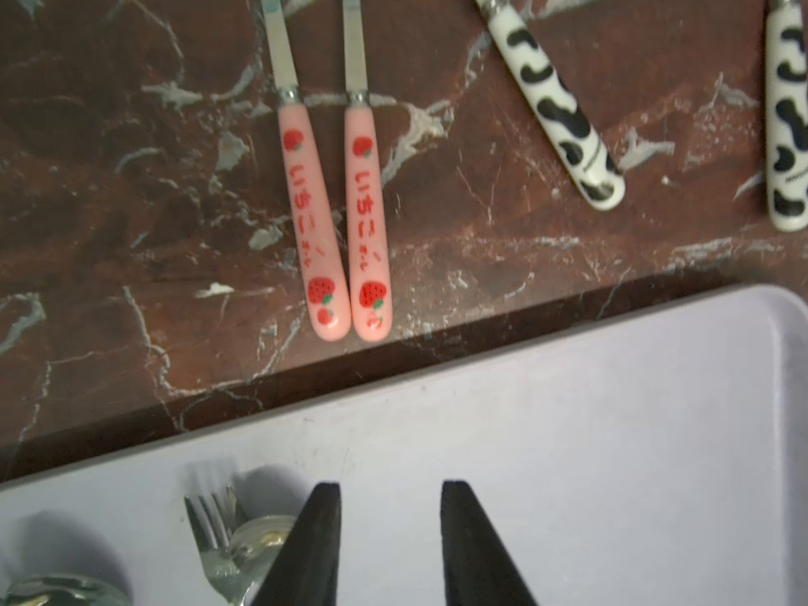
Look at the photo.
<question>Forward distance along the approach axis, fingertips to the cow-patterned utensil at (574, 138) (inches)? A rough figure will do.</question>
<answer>4 in</answer>
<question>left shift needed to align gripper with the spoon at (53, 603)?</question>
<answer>yes</answer>
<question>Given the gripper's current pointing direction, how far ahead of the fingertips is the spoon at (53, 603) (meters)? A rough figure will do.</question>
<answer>0.02 m</answer>
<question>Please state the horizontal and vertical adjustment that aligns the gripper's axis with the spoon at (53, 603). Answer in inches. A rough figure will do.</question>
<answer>left 5 in, down 3 in</answer>
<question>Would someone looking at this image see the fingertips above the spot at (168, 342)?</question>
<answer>no</answer>
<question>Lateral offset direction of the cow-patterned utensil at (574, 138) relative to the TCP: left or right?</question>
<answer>right</answer>
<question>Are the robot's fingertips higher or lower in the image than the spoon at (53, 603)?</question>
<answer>higher</answer>
